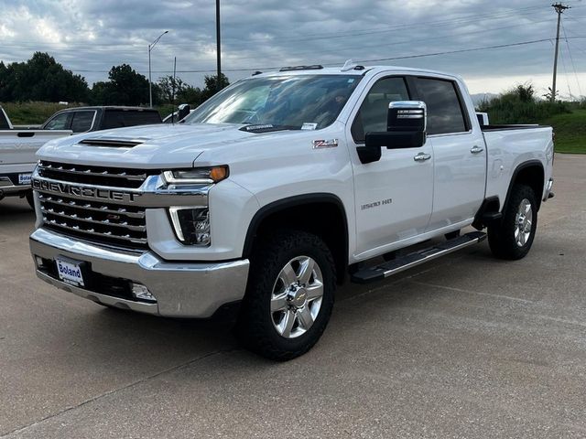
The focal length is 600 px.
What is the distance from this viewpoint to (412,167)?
4.94 m

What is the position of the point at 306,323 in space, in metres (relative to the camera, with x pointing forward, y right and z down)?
(4.14, 0.09, 0.71)

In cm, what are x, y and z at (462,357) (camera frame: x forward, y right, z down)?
(413, 116, 95)

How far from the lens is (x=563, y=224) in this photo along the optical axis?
9391 millimetres

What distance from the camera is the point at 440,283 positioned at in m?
6.05

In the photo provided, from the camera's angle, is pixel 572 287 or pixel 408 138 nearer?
pixel 408 138

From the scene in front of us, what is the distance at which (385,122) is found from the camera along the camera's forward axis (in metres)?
4.93

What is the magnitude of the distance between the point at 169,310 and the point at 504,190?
13.8 feet

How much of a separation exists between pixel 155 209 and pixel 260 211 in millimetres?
631

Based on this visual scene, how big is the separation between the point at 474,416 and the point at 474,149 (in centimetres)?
313

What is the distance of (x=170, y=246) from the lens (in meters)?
3.52

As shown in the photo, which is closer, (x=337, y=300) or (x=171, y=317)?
(x=171, y=317)

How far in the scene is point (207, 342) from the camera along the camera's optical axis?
4.45m

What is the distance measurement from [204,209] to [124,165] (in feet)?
1.87

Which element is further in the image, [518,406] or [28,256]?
[28,256]

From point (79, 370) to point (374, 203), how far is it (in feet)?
7.88

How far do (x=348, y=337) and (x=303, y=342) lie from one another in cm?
55

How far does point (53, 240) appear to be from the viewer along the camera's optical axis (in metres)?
4.09

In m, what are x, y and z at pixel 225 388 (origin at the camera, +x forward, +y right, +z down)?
(3.69, -0.41, 1.04)

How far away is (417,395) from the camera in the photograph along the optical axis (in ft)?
11.7

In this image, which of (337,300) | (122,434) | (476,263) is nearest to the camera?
(122,434)

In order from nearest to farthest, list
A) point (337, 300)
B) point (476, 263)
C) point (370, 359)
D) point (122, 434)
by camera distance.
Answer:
point (122, 434) < point (370, 359) < point (337, 300) < point (476, 263)

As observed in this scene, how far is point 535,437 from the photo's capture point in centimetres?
309
